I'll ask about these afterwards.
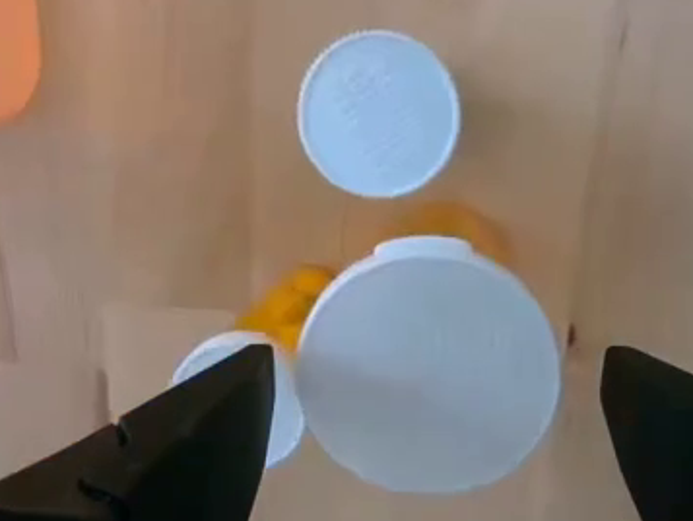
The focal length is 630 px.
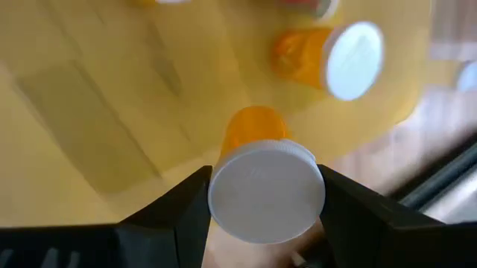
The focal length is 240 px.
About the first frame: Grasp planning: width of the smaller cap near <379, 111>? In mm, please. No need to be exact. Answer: 26mm
